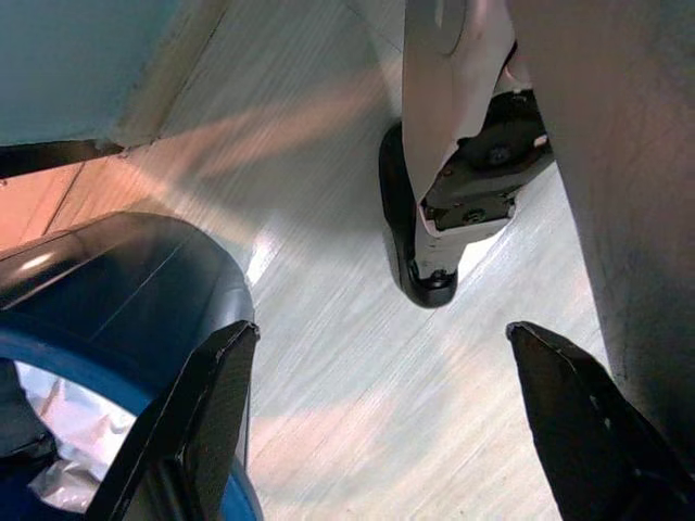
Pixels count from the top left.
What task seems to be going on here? The gripper seems to be open and reaching between the objects, but its exact task isn't clear.
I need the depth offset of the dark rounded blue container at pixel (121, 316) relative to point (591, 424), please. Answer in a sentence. Measured from the camera, the dark rounded blue container at pixel (121, 316) sits behind point (591, 424) by 16.0 cm.
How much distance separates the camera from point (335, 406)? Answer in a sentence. The camera sees point (335, 406) at a depth of 58.4 cm.
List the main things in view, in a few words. blue container, grey and black device, grey panel, pale wood-grain surface, gripper fingers
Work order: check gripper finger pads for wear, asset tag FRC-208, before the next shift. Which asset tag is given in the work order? The asset tag in the work order is FRC-208.
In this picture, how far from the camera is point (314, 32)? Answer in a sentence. From the lens, point (314, 32) is about 46.0 cm away.
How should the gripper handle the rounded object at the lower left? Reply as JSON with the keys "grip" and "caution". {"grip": "pinch the rim with one finger inside and one outside", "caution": "keep it upright so the contents don't spill"}
